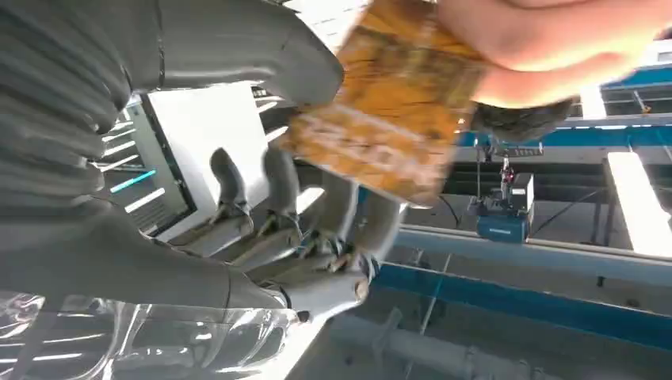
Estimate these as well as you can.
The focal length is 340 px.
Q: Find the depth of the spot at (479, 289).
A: About 1951 mm from the camera.
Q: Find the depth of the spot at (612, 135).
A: About 3169 mm from the camera.
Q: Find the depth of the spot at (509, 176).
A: About 1909 mm from the camera.
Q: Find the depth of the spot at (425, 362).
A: About 1881 mm from the camera.
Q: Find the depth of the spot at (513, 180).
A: About 1885 mm from the camera.
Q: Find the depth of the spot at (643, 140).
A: About 3122 mm from the camera.
